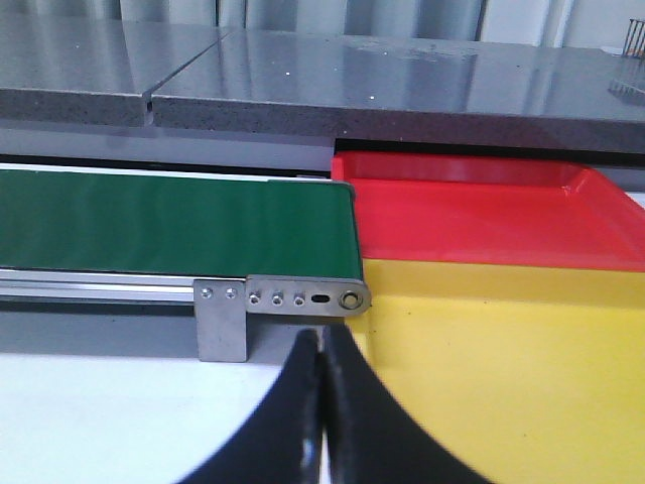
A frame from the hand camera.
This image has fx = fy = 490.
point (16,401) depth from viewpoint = 12.2 inches
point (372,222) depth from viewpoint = 21.0 inches
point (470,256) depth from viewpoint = 16.4 inches
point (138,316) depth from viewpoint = 15.2 inches
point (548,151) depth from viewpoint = 24.6 inches
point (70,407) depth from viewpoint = 12.1 inches
